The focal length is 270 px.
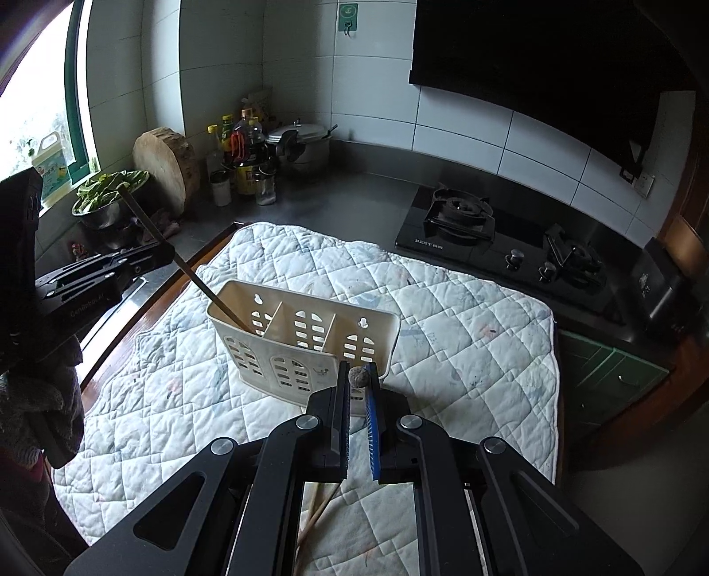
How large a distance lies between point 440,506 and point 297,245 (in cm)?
57.4

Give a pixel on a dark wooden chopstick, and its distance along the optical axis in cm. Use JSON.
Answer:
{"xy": [185, 266], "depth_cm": 20.7}

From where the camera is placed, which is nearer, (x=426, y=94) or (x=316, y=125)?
(x=426, y=94)

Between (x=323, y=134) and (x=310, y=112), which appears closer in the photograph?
(x=323, y=134)

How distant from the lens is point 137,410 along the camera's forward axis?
0.295 metres

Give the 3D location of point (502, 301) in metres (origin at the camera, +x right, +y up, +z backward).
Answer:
(0.300, 0.000, -0.492)

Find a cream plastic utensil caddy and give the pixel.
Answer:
(305,341)

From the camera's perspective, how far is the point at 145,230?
0.611m

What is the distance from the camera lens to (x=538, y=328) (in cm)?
44.5

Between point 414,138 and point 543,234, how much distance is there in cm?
58.2

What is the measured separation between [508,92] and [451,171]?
379 millimetres

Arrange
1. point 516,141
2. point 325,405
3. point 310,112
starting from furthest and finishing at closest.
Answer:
point 310,112 > point 516,141 > point 325,405

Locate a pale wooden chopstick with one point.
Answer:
(358, 375)

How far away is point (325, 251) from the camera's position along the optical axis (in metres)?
0.567

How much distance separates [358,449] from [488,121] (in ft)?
3.285

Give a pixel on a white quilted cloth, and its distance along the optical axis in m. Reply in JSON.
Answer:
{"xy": [443, 319], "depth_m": 0.454}

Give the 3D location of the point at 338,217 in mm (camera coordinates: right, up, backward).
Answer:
(-41, 228, -719)

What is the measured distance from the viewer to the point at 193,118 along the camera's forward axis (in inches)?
24.74

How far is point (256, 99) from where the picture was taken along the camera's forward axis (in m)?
0.804

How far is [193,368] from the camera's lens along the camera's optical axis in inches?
14.08

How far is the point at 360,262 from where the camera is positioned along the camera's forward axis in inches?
21.51
